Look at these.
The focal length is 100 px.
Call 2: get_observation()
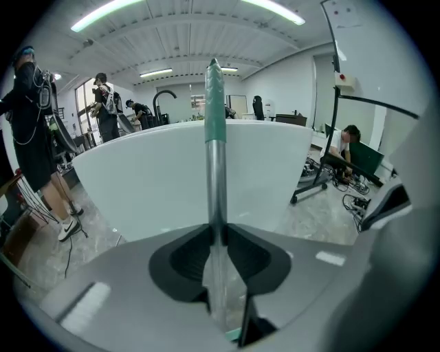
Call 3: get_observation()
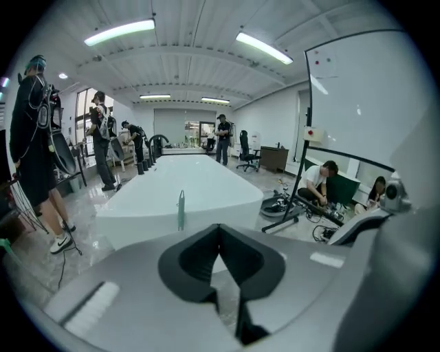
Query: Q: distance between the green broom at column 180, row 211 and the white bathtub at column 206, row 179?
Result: 33.5 centimetres.
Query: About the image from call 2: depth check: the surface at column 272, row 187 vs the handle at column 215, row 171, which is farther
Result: The surface at column 272, row 187.
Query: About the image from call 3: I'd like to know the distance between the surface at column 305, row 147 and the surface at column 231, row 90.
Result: 380.7 centimetres.
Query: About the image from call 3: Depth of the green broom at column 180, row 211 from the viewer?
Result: 30.5 centimetres.
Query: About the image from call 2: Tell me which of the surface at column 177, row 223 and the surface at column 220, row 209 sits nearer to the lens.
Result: The surface at column 220, row 209.
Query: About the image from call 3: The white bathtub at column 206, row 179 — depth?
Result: 62.5 centimetres.
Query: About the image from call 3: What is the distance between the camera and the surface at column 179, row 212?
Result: 30.4 centimetres.
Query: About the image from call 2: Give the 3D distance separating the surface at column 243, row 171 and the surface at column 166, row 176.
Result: 15.7 centimetres.
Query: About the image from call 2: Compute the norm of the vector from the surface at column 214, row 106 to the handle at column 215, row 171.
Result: 6.7 centimetres.
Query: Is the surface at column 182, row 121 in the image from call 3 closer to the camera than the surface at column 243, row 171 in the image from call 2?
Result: Nope.
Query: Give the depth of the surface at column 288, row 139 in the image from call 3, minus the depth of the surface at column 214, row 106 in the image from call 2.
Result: 248.9 centimetres.
